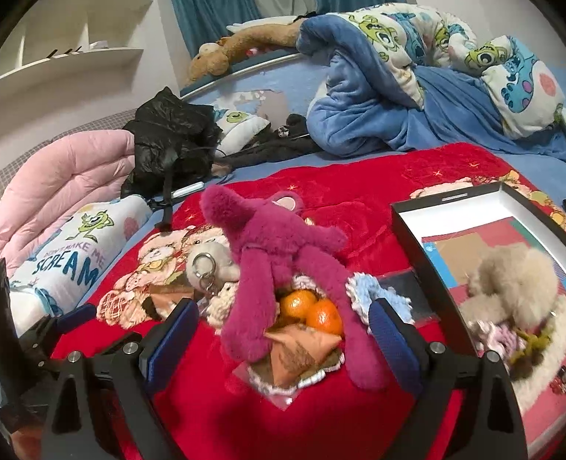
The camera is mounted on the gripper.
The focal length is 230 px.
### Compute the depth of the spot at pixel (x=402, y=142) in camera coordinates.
58.8 cm.

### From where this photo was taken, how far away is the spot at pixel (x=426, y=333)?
14.6 cm.

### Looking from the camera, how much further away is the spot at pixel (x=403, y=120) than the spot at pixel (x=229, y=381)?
42.1 cm.

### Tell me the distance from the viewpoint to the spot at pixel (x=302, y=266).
19.7 cm.

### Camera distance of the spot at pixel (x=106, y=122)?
94.6 cm.

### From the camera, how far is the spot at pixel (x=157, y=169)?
75.0 cm.

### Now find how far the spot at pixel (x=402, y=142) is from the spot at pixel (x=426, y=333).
61.7 cm.

